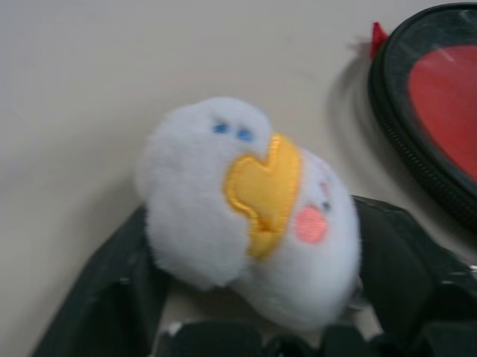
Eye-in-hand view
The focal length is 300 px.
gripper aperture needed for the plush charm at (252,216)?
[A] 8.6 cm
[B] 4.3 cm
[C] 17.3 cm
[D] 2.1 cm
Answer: B
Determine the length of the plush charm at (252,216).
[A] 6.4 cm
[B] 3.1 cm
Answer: A
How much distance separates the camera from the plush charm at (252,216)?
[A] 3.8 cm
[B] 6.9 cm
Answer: B
